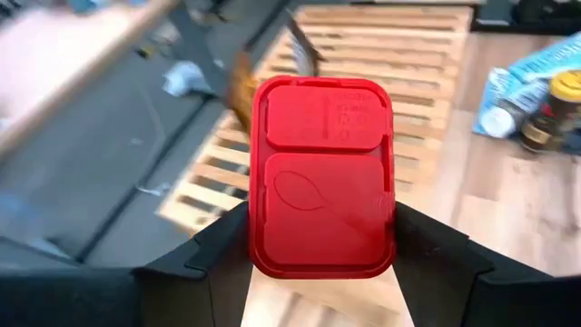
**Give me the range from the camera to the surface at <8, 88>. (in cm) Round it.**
86

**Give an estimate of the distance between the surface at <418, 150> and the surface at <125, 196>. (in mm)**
1705

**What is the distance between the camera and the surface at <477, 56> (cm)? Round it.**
55

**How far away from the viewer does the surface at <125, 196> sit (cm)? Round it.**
161

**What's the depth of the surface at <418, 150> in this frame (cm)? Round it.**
28

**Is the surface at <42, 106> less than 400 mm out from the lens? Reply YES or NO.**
NO

